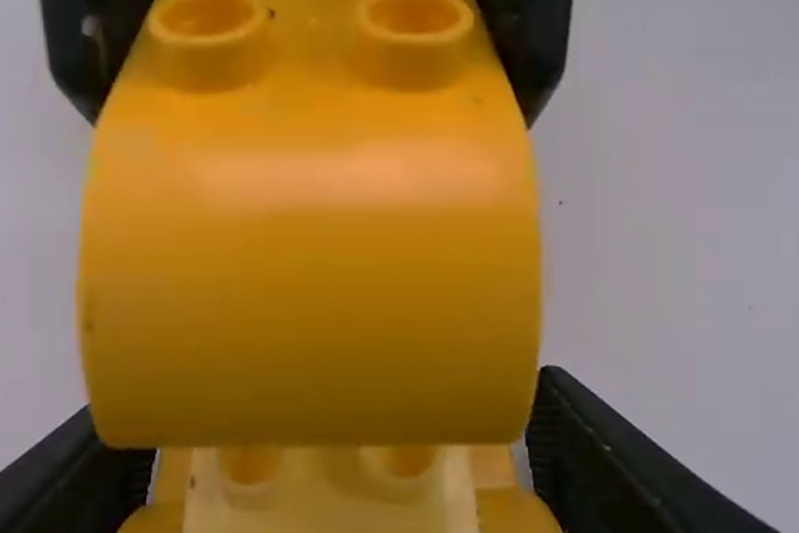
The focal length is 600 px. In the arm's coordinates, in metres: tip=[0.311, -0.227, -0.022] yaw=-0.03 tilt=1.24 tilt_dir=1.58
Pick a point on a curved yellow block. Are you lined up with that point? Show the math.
Curved yellow block: at (313, 276)
Spot straight below the gripper: (342, 405)
Error right in the image: about 0.004 m
Error up in the image: about -0.018 m (measured in the arm's xy plane; from this camera angle, the point appears above the landing spot)
Image right, in the arm's axes = (cos(yaw), sin(yaw)) = (cos(-0.03), sin(-0.03)) = (1.000, -0.030)
Image up, in the arm's axes = (-sin(yaw), cos(yaw)) = (0.030, 1.000)
Move = error right * image right + error up * image up = 0.004 * (1.000, -0.030) + (-0.018) * (0.030, 1.000) = (0.003, -0.018) m
New position = tip + move = (0.311, -0.227) + (0.003, -0.018) = (0.314, -0.245) m
Length of the move = sqrt(0.003^2 + (-0.018)^2) = 0.018 m
Lined up (within 0.02 m)? 0.018 < 0.02, so yes
